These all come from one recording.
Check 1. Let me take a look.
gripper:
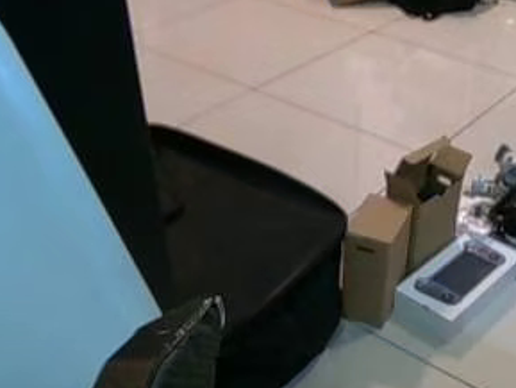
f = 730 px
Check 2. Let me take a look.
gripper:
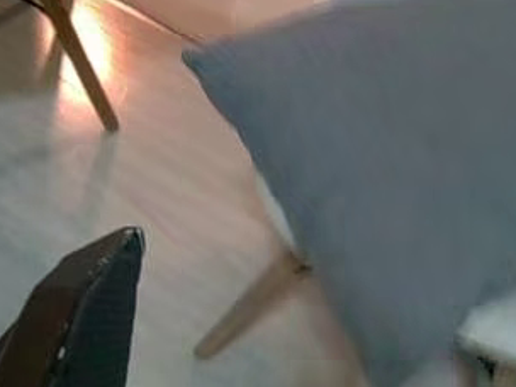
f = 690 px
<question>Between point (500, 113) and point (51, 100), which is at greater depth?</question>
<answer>Point (51, 100) is further away.</answer>
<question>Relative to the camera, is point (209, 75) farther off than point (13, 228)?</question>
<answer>No</answer>
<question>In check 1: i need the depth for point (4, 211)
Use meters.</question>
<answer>About 0.379 meters.</answer>
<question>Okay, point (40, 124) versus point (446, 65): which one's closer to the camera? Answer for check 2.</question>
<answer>I'd say point (446, 65).</answer>
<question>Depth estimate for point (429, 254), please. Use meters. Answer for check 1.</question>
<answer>Roughly 1.234 meters from the viewpoint.</answer>
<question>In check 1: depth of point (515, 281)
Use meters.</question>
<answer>Point (515, 281) sits about 1.250 meters away.</answer>
